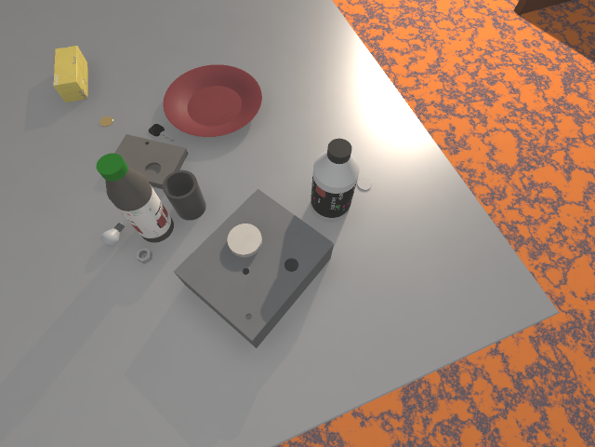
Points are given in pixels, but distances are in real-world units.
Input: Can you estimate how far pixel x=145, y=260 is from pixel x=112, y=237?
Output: 2.3 inches
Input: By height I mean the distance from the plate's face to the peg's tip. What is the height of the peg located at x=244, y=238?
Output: 0.4 inches
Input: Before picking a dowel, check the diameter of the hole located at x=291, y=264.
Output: 0.7 inches
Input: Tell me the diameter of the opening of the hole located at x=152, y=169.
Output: 1.0 inches
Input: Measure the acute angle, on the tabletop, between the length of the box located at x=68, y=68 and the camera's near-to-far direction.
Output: 16 deg
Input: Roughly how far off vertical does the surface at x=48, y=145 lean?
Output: 90 deg
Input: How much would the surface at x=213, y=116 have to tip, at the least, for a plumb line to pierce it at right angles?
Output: 0 deg
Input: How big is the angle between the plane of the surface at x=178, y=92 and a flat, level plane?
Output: 25 deg
